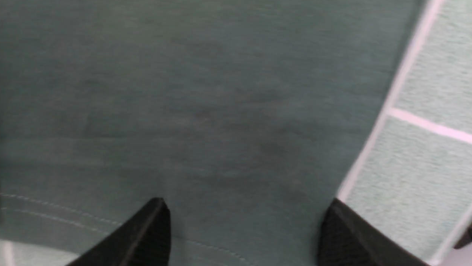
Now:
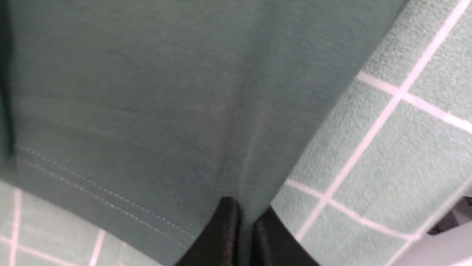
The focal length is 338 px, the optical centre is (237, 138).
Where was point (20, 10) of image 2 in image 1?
out of view
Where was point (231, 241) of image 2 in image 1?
on the gripper
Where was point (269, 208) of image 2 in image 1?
on the gripper
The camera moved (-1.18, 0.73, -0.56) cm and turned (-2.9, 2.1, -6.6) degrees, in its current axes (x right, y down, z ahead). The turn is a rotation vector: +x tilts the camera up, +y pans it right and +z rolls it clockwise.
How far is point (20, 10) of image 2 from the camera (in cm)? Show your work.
In image 1: out of view, so can't triangulate
Depth by eye: about 11.0 cm
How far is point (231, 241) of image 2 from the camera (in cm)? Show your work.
In image 1: it moves with the camera, so can't triangulate
Depth by eye: about 8.7 cm
